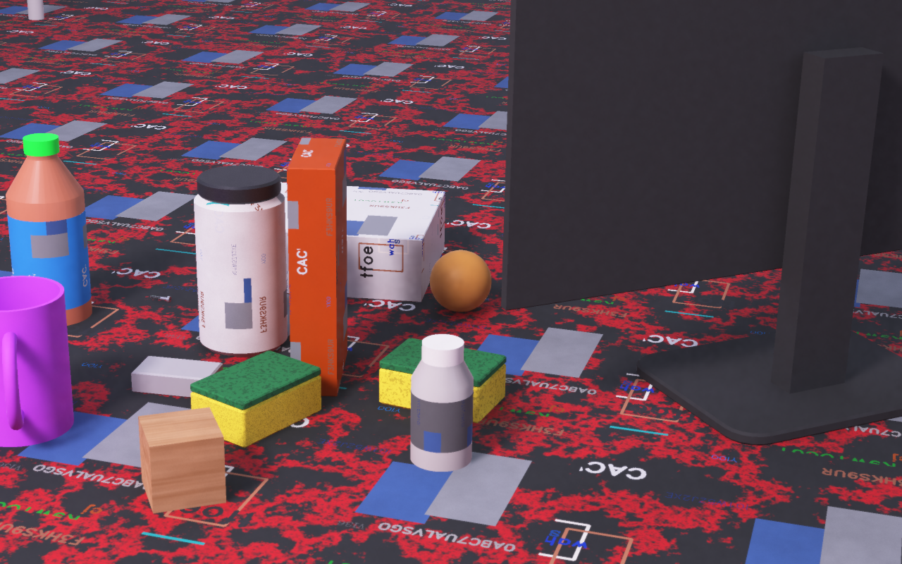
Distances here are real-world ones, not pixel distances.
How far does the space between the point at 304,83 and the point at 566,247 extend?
1248 mm

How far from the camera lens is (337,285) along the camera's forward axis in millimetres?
1167

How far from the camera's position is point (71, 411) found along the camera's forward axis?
1130mm

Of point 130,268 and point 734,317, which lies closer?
point 734,317

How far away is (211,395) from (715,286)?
560 mm

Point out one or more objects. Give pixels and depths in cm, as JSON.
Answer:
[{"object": "block", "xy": [170, 375], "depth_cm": 118.1}, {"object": "bottle", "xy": [50, 224], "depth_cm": 128.8}]

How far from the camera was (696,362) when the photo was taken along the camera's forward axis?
49.09 inches

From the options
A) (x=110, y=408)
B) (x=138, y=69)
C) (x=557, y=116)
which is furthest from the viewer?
(x=138, y=69)

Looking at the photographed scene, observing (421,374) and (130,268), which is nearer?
(421,374)

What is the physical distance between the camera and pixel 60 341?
1.099m

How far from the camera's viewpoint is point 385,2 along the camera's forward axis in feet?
9.733

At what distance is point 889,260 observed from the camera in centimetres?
153.3

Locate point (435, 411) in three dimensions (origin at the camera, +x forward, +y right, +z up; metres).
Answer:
(1.058, -0.011, -0.092)

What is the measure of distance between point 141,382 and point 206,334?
0.306 feet

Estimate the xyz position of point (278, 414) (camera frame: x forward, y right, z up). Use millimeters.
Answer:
(1123, -130, -100)

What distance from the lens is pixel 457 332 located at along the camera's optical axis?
1326 mm

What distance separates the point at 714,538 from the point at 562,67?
13.28 inches

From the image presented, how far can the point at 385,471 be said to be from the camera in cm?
107.2
